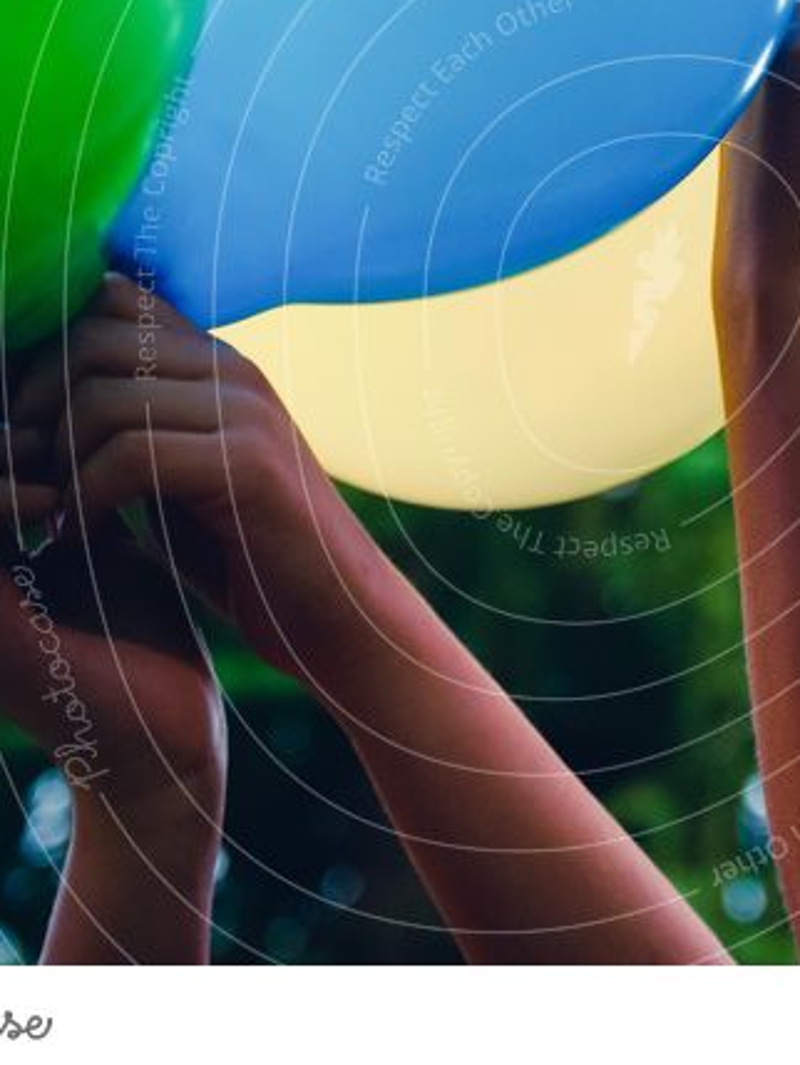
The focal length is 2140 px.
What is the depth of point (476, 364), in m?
1.03
